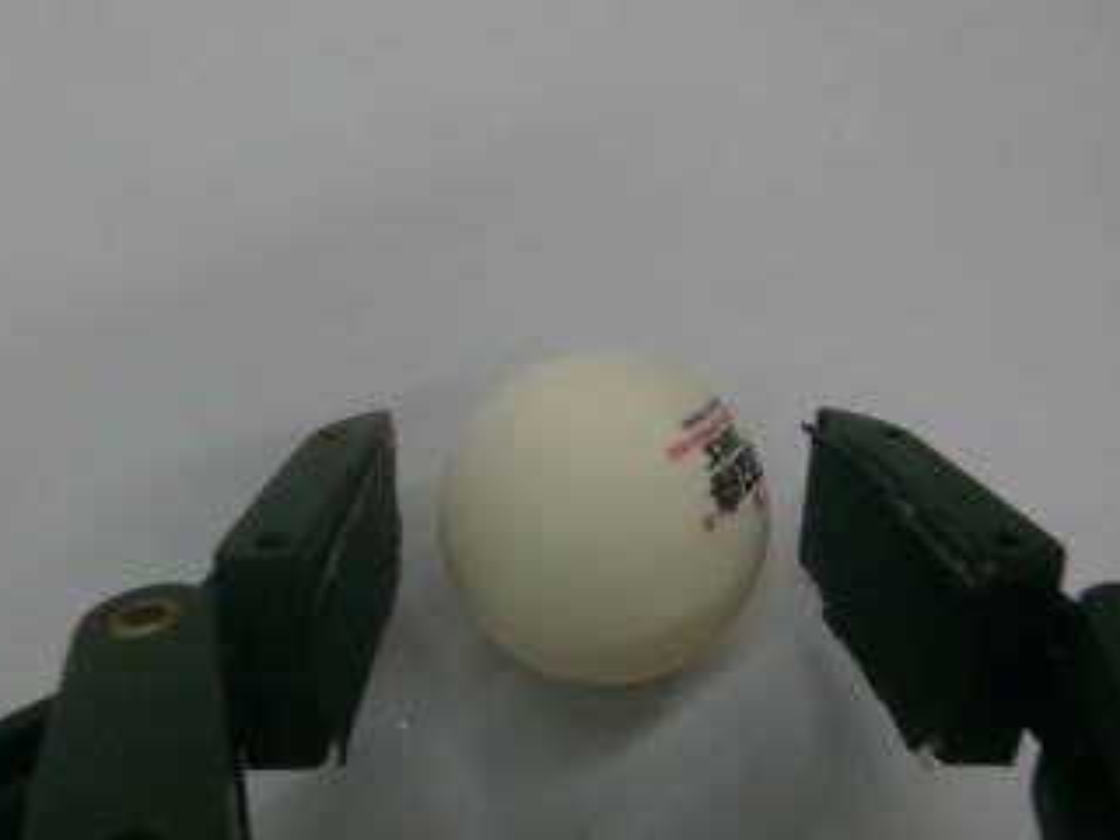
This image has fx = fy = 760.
Q: From this photo, how wide is the ping-pong ball (meters)? Tell me briefly.
A: 0.036m or so.
Q: Estimate depth: the ping-pong ball. Measure in meters. Answer in a sentence.
A: I'd estimate 0.078m.
